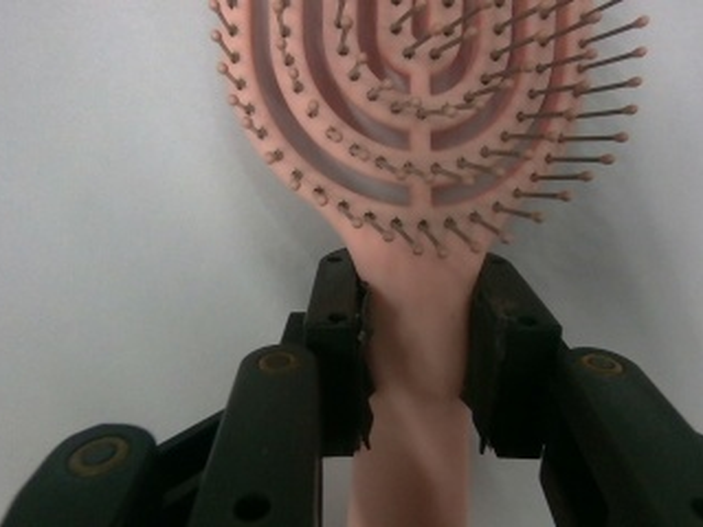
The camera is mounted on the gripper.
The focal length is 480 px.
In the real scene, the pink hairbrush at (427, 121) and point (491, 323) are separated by 3.3 cm, point to point.
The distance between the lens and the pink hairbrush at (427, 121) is 7.5 cm.
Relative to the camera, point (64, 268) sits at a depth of 10.3 cm.
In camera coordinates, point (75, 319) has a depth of 10.6 cm.
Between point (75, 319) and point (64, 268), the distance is 1.1 cm.
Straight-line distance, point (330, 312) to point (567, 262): 6.5 cm.
